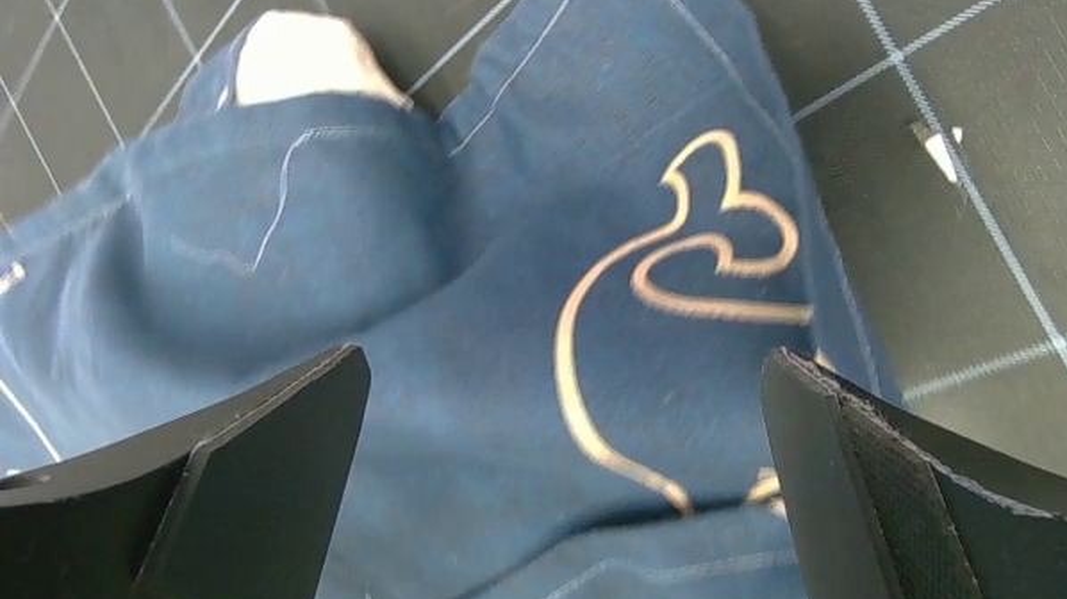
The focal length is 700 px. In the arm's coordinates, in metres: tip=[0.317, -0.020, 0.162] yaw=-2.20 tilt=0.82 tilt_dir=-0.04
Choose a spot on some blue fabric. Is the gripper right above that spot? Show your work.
Blue fabric: at (564, 266)
Where the gripper would land: (708, 282)
Error right in the image ≈ -0.051 m
Error up in the image ≈ 0.001 m
Image right, in the arm's axes = (cos(yaw), sin(yaw)) = (cos(-2.20), sin(-2.20)) = (-0.589, -0.808)
Image up, in the arm's axes = (-sin(yaw), cos(yaw)) = (0.808, -0.589)
Move = error right × image right + error up × image up = -0.051 × (-0.589, -0.808) + 0.001 × (0.808, -0.589) = (0.031, 0.041) m
Goal = tip + move = (0.317, -0.020) + (0.031, 0.041) = (0.348, 0.021) m
Distance to move = √(0.031² + 0.041²) = 0.051 m
Lined up (within 0.02 m)? 0.051 ≥ 0.02, so no
